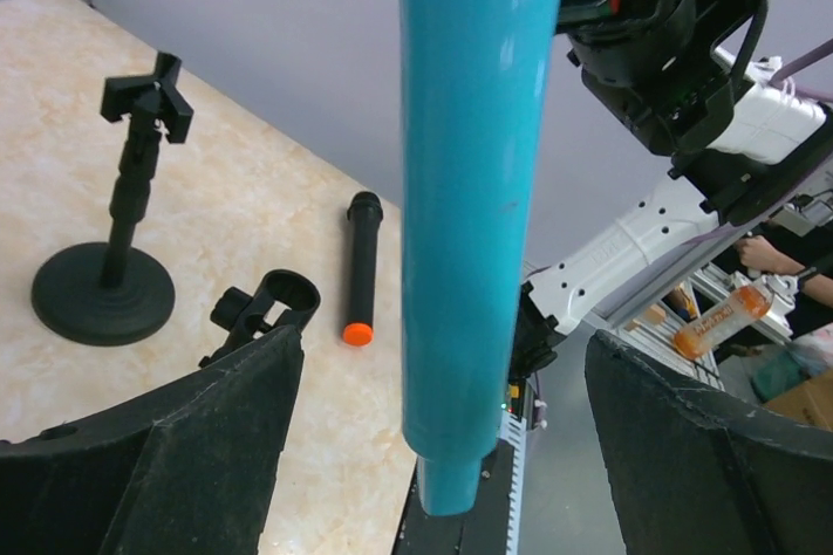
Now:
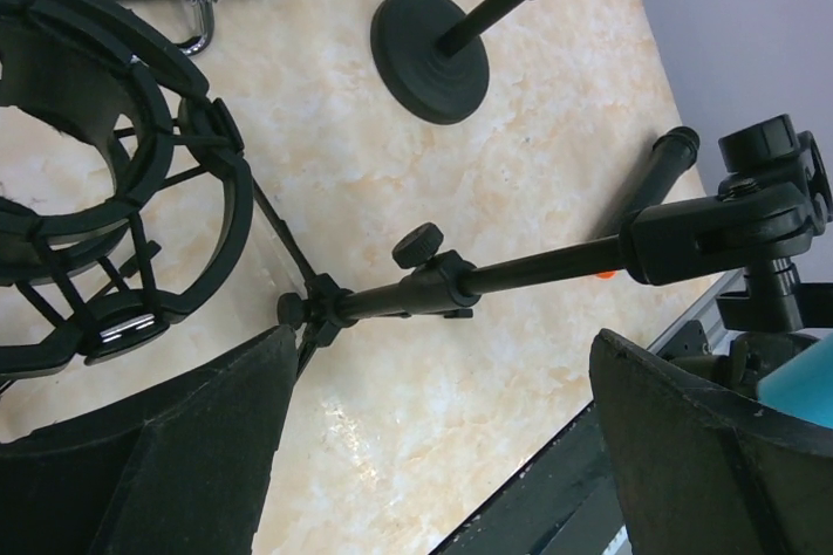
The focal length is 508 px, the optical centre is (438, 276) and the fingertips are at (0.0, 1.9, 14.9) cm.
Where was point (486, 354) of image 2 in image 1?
[308, 471]
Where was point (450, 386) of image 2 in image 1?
[293, 521]
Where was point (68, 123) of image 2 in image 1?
out of view
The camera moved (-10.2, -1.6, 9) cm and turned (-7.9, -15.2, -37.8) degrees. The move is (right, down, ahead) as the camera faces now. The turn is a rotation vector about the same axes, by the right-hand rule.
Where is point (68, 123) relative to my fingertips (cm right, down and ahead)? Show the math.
Match in image 1: out of view, so can't triangulate
Depth by eye ≈ 13.1 cm
Right of the camera ≈ -9.7 cm
Down from the camera ≈ -4.0 cm
Offset = (right, down, depth) - fingertips = (-9.7, -4.0, 13.1) - (0.0, 1.9, 14.9) = (-9.7, -5.9, -1.8) cm
Between the fingers? no
